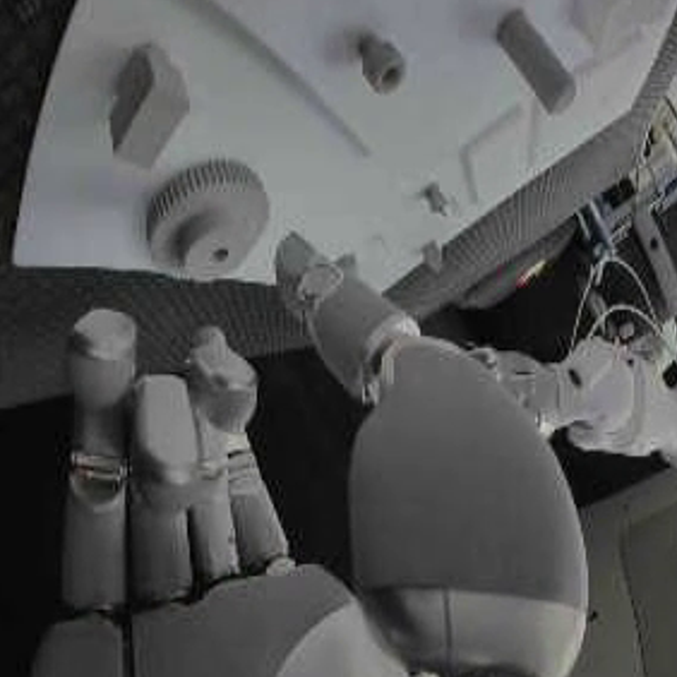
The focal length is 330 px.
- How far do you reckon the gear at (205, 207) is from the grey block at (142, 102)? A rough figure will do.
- approximately 62 millimeters
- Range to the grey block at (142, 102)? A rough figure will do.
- approximately 63 millimeters
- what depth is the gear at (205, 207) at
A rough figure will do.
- approximately 125 millimeters
